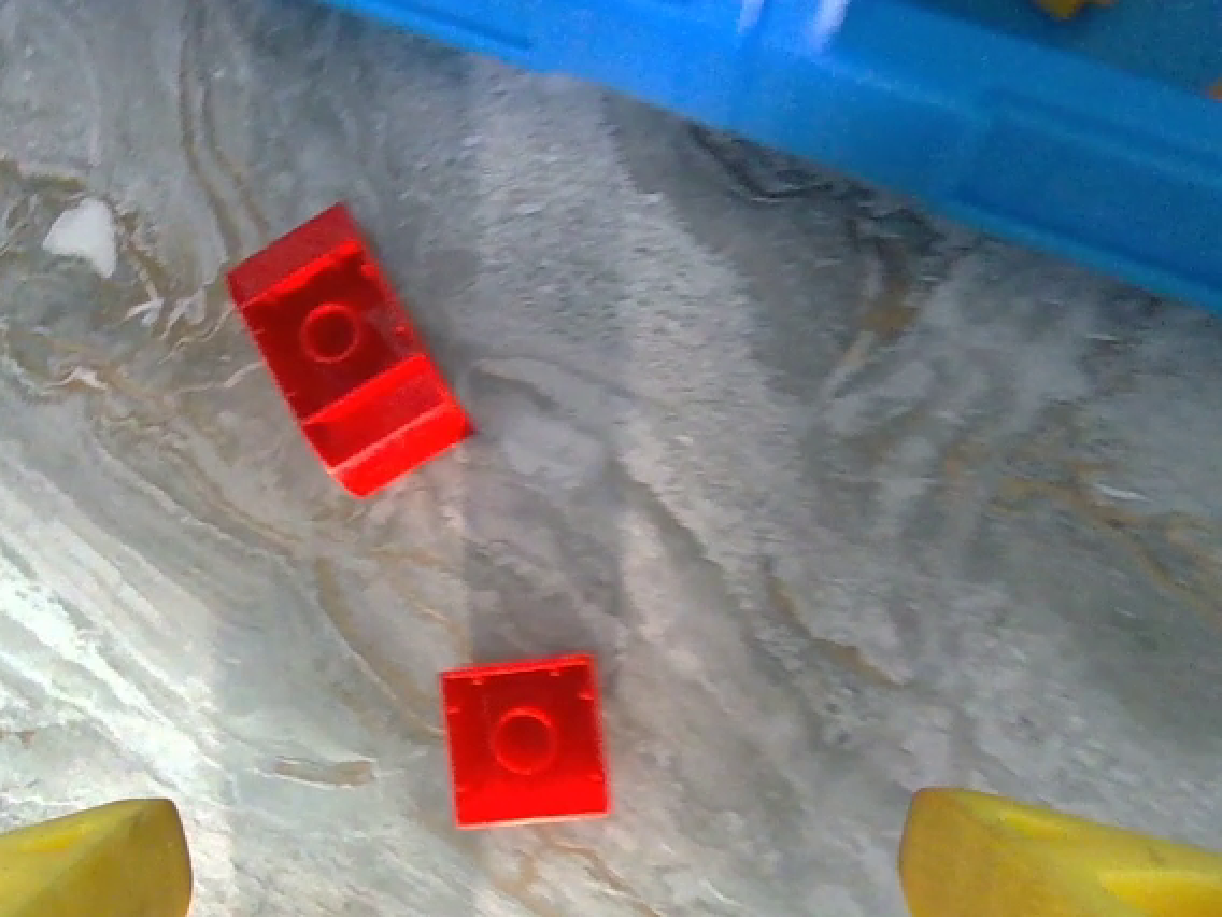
Q1. I'm about to grab the small square red lego seen at (526, 748). How wide is it in cm? Just the number.
A1. 3.1

Q2. Distance between the small square red lego seen at (526, 748) and the blue bin seen at (1066, 138) please
Give it in cm. Just the number.
A2. 14.6

Q3. How do the blue bin seen at (1066, 138) and the small square red lego seen at (526, 748) compare, which is closer to the camera?
A3. blue bin

